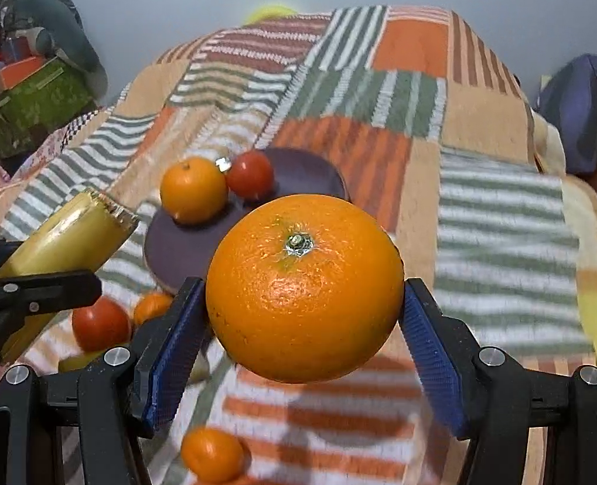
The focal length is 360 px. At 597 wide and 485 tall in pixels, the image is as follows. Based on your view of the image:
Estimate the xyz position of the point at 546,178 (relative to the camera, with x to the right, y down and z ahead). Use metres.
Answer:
(0.239, -0.054, 0.285)

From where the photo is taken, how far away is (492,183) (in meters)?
0.30

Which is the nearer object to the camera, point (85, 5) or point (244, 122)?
point (244, 122)

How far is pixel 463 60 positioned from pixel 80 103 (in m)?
1.64

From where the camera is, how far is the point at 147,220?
0.35 metres

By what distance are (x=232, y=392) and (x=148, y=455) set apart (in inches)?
2.86

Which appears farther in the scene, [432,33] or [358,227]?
[432,33]

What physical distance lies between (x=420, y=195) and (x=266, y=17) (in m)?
1.17

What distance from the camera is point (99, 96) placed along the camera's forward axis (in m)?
1.52

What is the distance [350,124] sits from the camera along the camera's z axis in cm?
40.4

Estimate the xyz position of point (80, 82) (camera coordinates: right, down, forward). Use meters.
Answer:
(-1.046, -0.723, 1.372)

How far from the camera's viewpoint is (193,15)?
3.882 feet

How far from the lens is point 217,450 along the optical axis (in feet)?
0.56

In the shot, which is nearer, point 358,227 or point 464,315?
point 358,227

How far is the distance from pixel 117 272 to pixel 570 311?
1.260 ft

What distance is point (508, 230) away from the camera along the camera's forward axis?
0.881 feet

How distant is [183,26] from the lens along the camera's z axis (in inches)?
48.02
